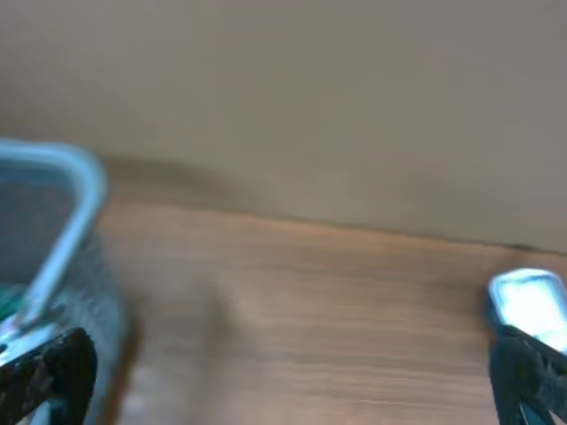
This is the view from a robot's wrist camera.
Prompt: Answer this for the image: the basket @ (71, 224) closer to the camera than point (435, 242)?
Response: yes

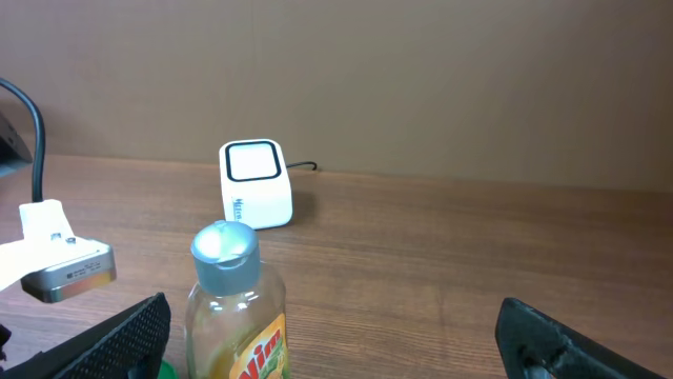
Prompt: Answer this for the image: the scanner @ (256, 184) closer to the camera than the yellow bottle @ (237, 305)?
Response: no

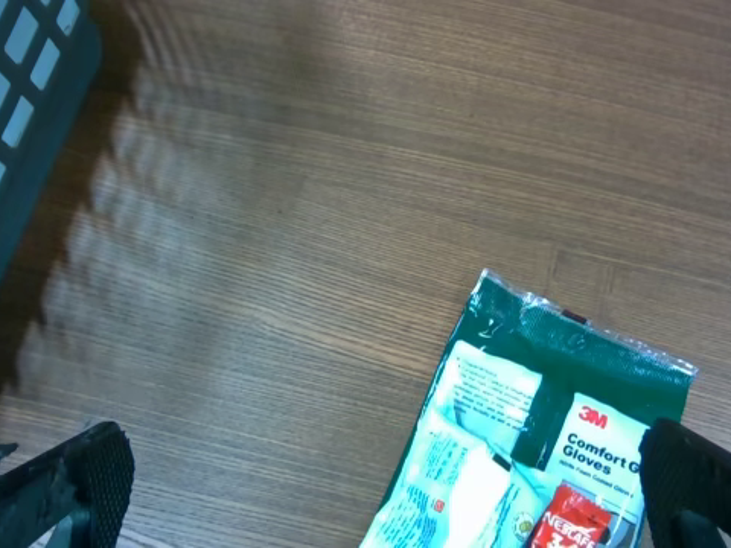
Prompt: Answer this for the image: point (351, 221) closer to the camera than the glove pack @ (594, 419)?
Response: no

